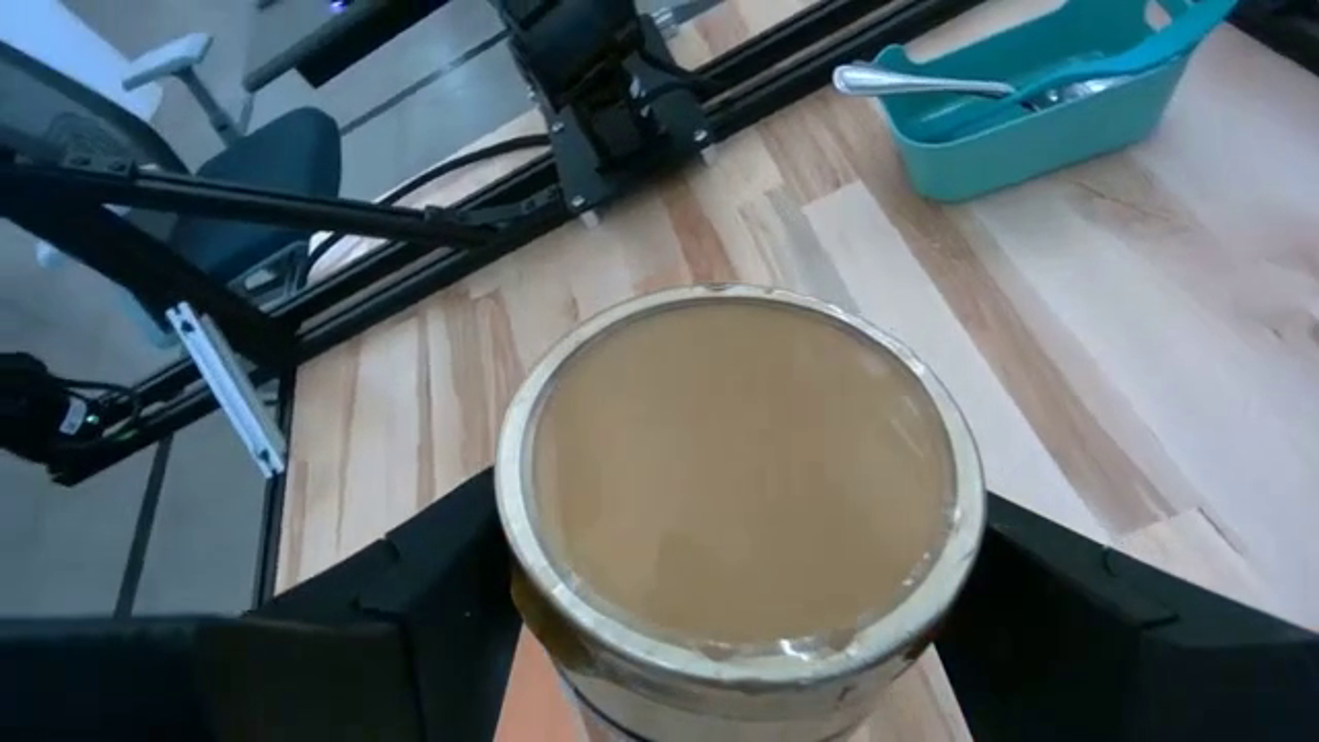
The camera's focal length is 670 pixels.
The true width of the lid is 0.058 m.
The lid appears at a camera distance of 0.084 m.
